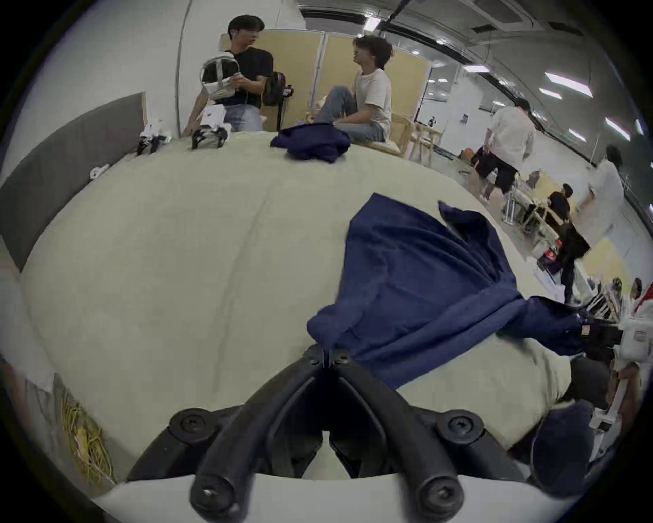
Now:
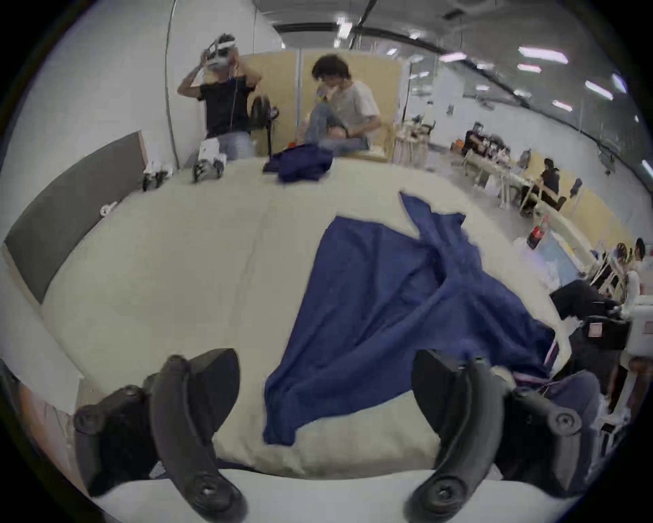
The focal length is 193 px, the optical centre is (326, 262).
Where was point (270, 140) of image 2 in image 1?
[280, 118]
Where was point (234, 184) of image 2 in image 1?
[237, 155]
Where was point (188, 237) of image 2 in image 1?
[175, 207]
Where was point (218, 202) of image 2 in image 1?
[216, 171]
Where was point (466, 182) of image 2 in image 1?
[473, 191]
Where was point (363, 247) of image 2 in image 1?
[391, 242]
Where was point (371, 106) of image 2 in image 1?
[390, 100]
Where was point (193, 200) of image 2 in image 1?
[188, 167]
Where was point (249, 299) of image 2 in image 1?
[242, 297]
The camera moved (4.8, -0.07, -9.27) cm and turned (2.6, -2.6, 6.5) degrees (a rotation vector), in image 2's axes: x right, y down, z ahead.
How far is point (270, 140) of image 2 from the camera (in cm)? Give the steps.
Same point in image 1: (280, 118)
Lens distortion: too large to triangulate
Estimated depth: about 165.4 cm
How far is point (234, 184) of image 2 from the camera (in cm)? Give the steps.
Same point in image 1: (237, 155)
Lens distortion: too large to triangulate
Estimated depth: about 73.9 cm
